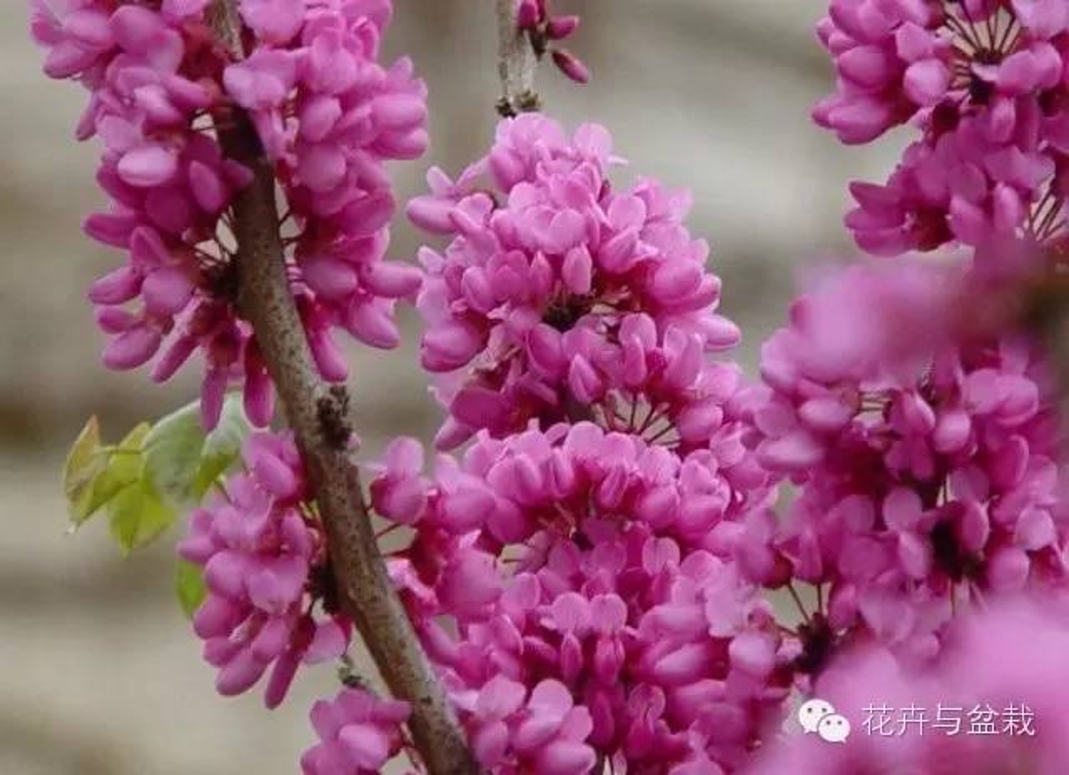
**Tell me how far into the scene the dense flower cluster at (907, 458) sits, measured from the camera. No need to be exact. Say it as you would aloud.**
Forty-three centimetres.

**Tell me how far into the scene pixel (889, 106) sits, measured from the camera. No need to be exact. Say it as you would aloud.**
Forty-six centimetres.

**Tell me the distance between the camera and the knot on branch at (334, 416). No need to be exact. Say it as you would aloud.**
Forty-four centimetres.

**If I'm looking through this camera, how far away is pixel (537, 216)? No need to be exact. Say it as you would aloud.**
Forty-eight centimetres.

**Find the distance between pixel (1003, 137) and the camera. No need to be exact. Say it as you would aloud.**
Forty-four centimetres.

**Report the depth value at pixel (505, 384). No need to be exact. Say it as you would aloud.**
Fifty centimetres.

